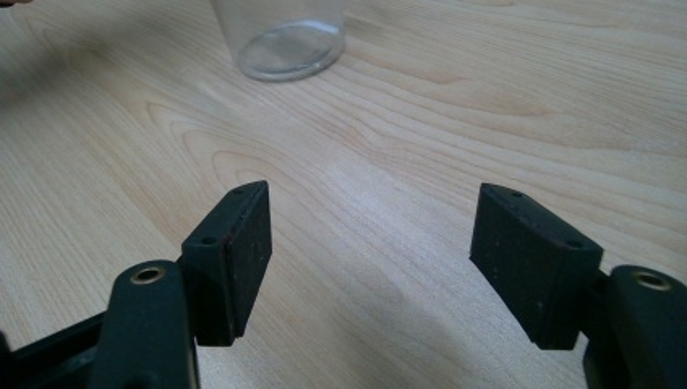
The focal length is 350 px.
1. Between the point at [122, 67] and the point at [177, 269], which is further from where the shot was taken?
The farther one is the point at [122, 67].
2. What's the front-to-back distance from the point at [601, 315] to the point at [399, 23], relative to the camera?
I'd say 18.8 cm.
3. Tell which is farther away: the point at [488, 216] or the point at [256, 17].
The point at [256, 17] is more distant.
